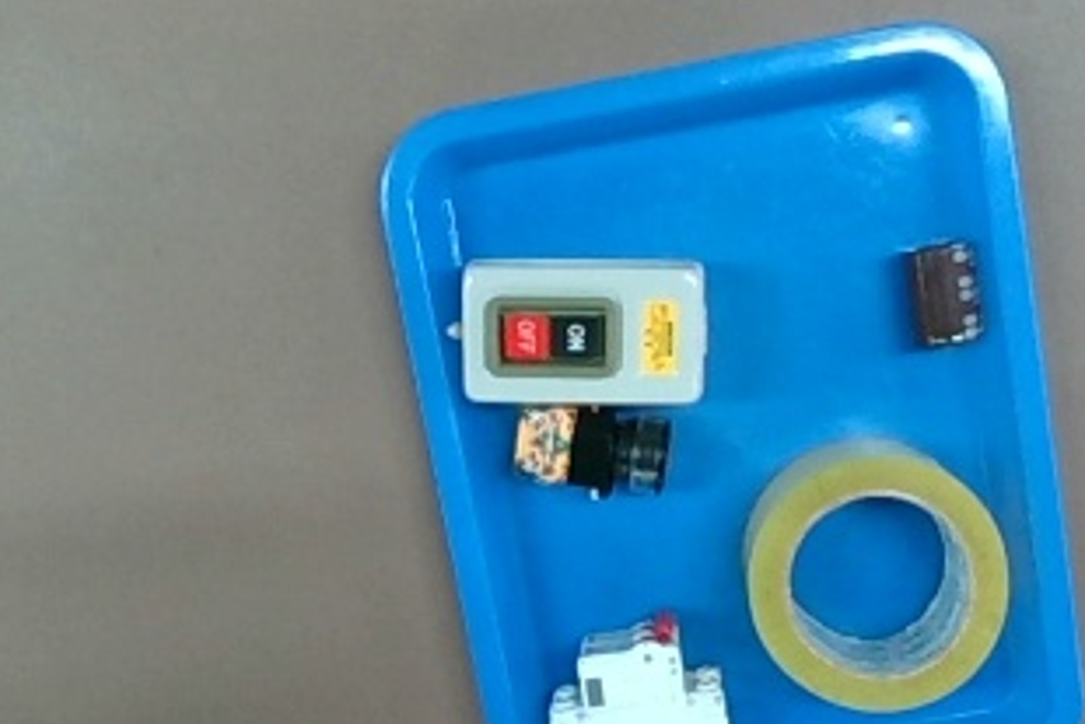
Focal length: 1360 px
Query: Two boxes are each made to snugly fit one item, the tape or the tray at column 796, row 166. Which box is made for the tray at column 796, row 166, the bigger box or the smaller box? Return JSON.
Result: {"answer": "the bigger box"}
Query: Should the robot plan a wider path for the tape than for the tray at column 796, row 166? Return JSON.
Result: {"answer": "no"}
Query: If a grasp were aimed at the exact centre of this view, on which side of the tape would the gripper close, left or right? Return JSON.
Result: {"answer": "left"}
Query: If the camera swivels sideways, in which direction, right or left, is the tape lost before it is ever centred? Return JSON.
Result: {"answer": "left"}
